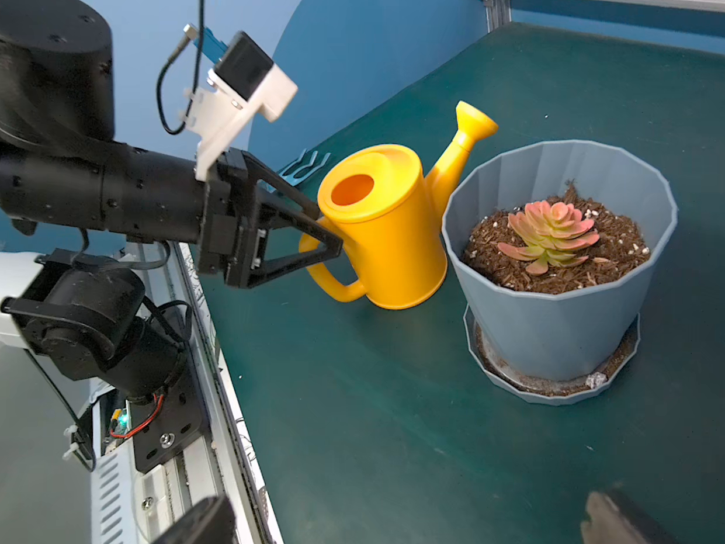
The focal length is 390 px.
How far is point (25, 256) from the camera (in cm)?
35.0
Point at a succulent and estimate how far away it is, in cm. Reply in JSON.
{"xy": [551, 227], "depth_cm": 27.6}
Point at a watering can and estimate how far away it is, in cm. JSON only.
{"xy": [380, 205], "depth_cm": 32.3}
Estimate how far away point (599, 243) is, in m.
0.273
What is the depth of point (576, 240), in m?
0.271
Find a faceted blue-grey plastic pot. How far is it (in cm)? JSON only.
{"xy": [555, 335], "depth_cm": 24.1}
